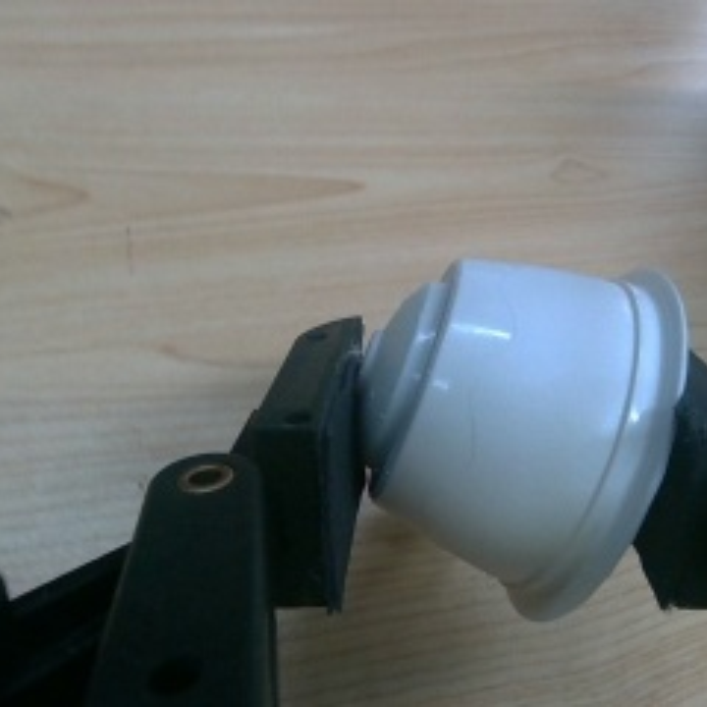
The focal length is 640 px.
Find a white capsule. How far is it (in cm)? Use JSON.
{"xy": [528, 428], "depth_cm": 7.4}
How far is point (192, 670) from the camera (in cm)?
4.9
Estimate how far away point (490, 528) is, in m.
0.076
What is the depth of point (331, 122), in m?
0.196
